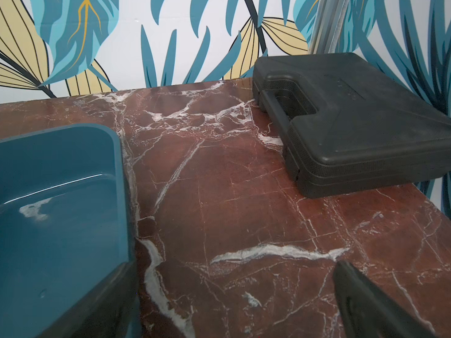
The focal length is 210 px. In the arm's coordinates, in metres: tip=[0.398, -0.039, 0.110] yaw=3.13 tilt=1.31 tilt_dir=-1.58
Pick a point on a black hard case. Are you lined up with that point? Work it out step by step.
Black hard case: pixel (364, 136)
Where the gripper would land if lowered vertically: (233, 324)
Error right in the picture: about 0.131 m
Error up in the picture: about 0.132 m
Picture right, in the arm's axes = (cos(yaw), sin(yaw)) = (cos(3.13), sin(3.13)) = (-1.000, 0.012)
Picture up, in the arm's axes = (-sin(yaw), cos(yaw)) = (-0.012, -1.000)
Move = error right * picture right + error up * picture up = 0.131 * (-1.000, 0.012) + 0.132 * (-0.012, -1.000) = (-0.133, -0.130) m
Target = tip + move = (0.398, -0.039) + (-0.133, -0.130) = (0.265, -0.169) m
Distance to move = sqrt((-0.133)^2 + (-0.130)^2) = 0.186 m
Lined up (within 0.02 m)? 0.186 >= 0.02, so no
